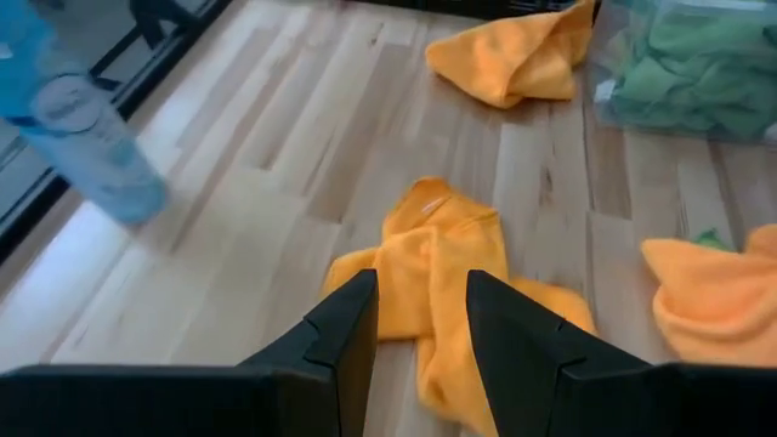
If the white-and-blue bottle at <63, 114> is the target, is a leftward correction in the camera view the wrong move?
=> no
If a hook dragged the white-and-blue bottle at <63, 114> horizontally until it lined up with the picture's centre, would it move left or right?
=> right
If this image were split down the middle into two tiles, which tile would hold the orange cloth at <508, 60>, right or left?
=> right
